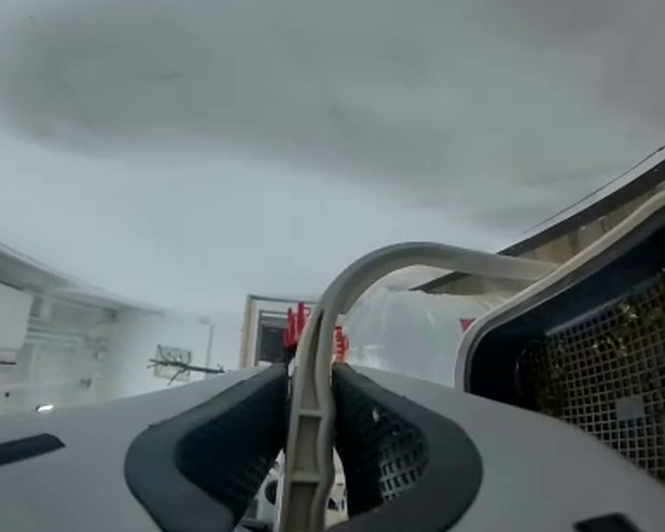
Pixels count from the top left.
Q: What's the distance from my viewpoint to pixel (258, 130)?
A: Maybe 27.3 cm.
Q: Can you tell me which is farther away, pixel (173, 145) or pixel (142, 104)?
A: Looks like pixel (173, 145).
Q: From the camera, how far is pixel (235, 126)?
A: Maybe 26.7 cm.
